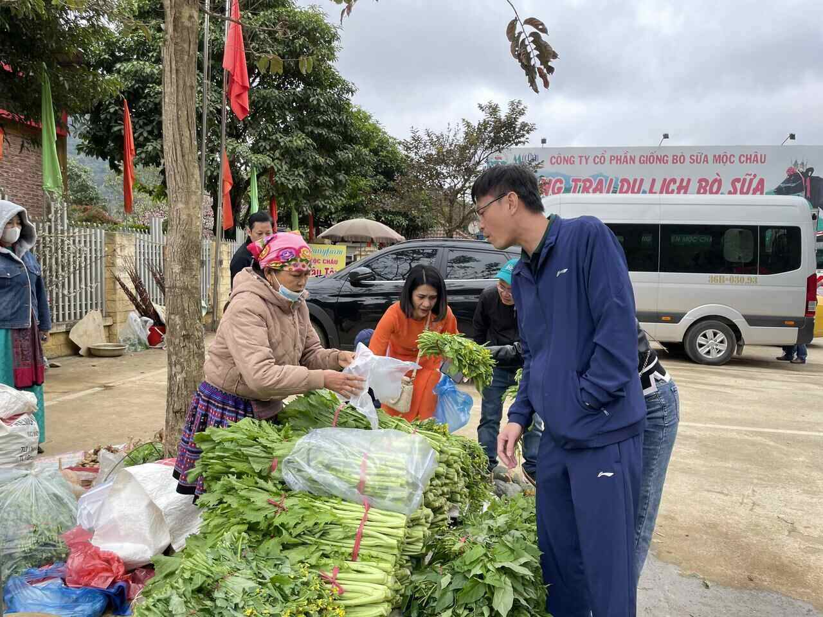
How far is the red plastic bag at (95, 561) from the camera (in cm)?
274.6
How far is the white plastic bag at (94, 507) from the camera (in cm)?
304.7
